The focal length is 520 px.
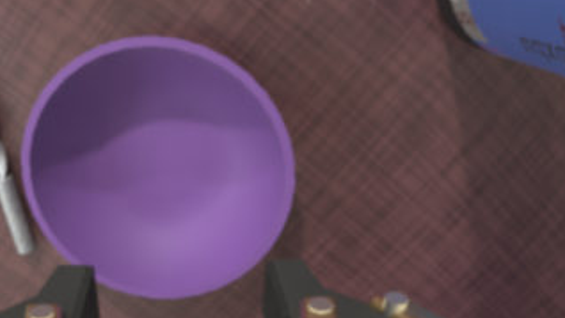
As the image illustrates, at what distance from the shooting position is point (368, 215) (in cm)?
19.9

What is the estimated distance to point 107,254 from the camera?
17.8cm

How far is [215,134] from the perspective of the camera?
0.182 m

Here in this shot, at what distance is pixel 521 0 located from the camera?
11.5 cm

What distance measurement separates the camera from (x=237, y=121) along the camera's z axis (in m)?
0.177

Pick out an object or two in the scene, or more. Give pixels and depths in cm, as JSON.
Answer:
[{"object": "bowl", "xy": [159, 167], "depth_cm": 18.4}]

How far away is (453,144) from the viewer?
0.631 feet

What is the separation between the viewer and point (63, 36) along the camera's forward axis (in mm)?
171

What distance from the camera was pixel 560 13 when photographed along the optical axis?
3.89 inches
